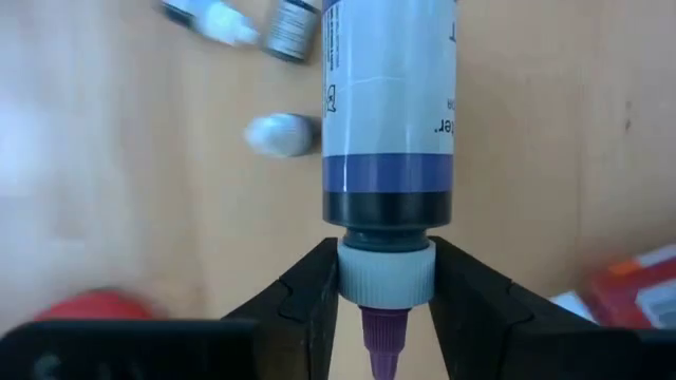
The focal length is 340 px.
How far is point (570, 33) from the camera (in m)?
0.131
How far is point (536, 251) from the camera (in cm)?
14.5
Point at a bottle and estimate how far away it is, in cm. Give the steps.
Position in the image: (297, 15)
Endpoints: (271, 21), (314, 34)
Size in the image = sqrt((314 - 271)**2 + (34 - 21)**2) = 45 px
Physical size ~ 1.8 cm
Depth = focal length * physical size / size in the image = 340 * 1.8 / 45 = 13.6 cm
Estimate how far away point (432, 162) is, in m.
0.080
